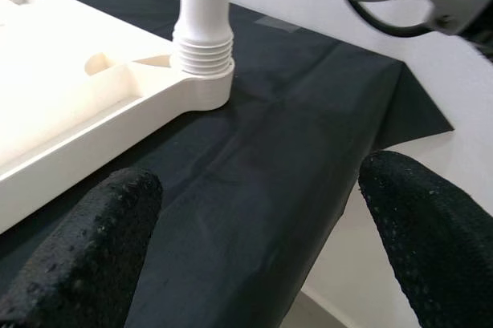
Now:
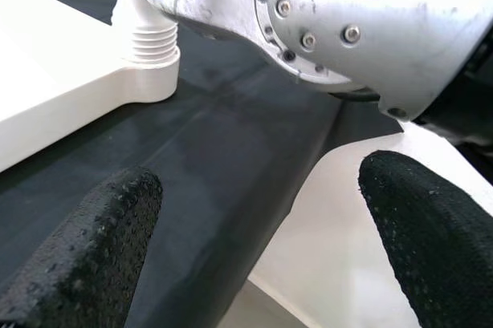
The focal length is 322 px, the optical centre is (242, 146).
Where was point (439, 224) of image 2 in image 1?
on the gripper
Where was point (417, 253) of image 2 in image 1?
on the gripper
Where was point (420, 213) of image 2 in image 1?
on the gripper
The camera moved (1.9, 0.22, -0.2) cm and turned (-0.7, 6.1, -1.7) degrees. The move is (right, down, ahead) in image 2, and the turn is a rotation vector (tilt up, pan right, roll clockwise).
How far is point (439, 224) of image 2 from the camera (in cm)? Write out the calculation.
Match in image 1: it moves with the camera, so can't triangulate
Depth by eye ≈ 6.7 cm
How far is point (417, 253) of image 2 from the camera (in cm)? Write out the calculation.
Match in image 1: it moves with the camera, so can't triangulate
Depth by eye ≈ 7.3 cm
